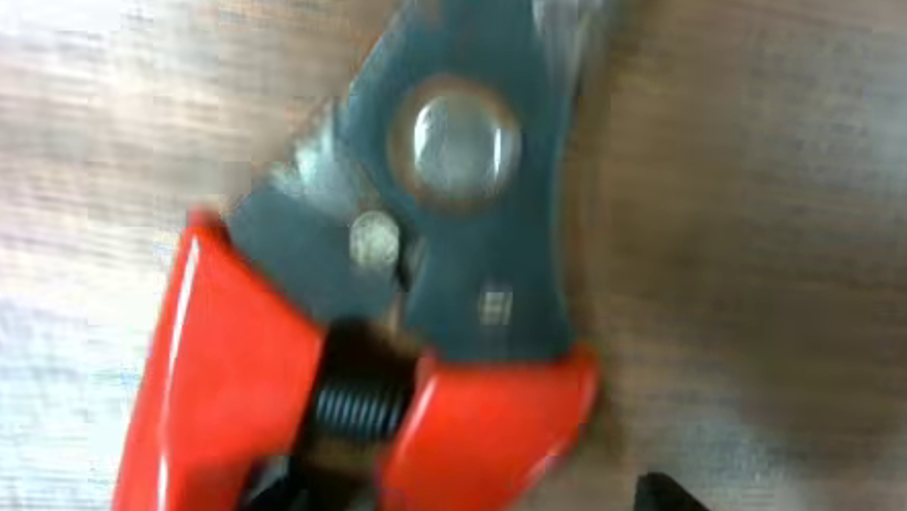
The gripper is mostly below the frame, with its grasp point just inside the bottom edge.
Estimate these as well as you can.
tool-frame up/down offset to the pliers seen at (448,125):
Up: 2.1 inches.
